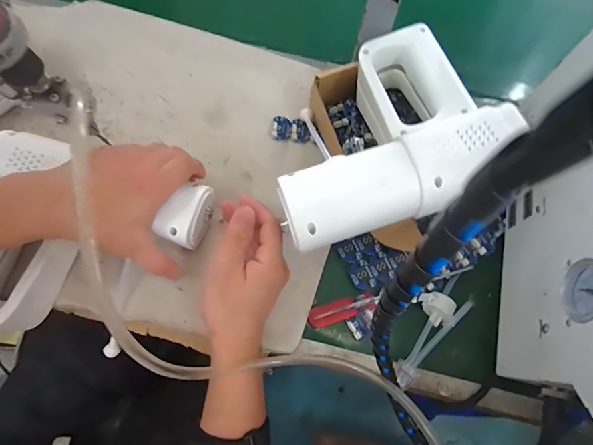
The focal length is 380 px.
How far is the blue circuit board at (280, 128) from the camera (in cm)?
42.3
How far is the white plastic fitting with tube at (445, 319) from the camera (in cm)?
36.5
